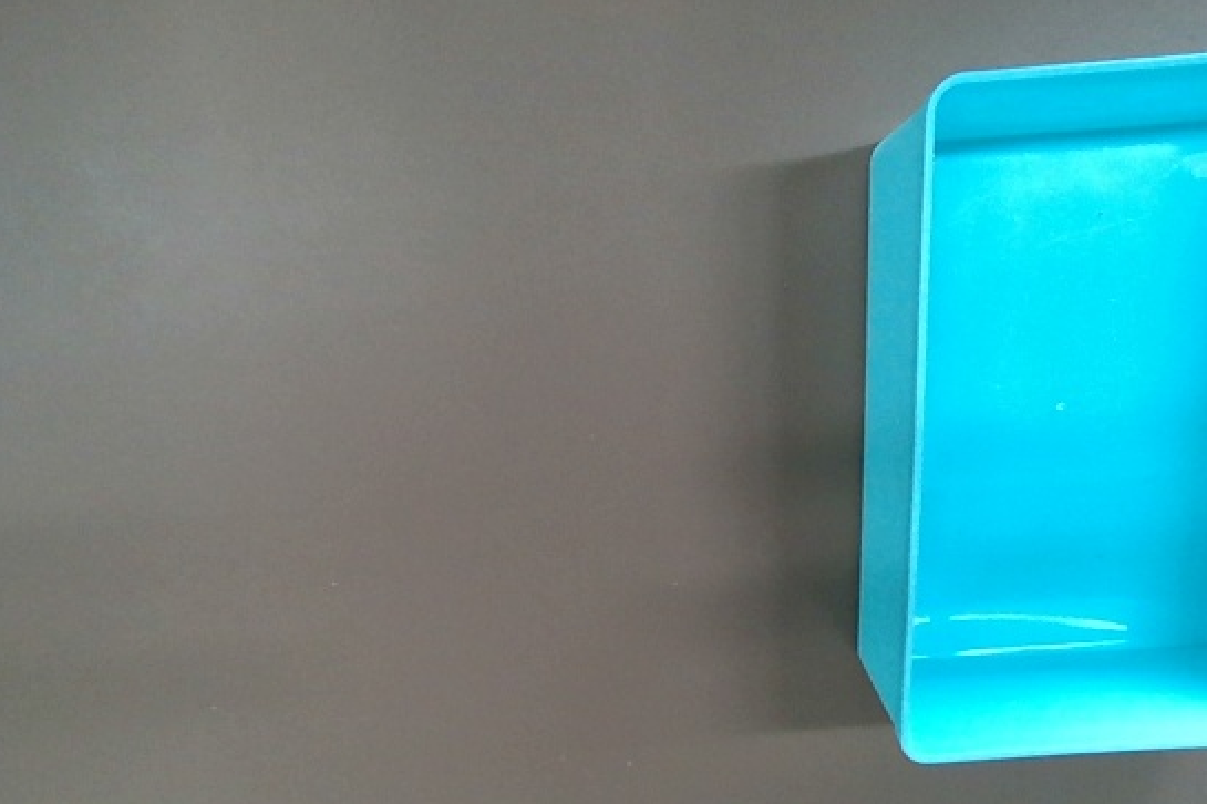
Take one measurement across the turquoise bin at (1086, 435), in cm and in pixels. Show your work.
True span ≈ 32.1 cm
Edge pixels: (1060, 65), (1060, 754)
Apparent span = 754 − 65 = 689 px
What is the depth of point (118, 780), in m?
0.559
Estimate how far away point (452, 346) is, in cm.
48.3
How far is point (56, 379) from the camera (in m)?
0.491
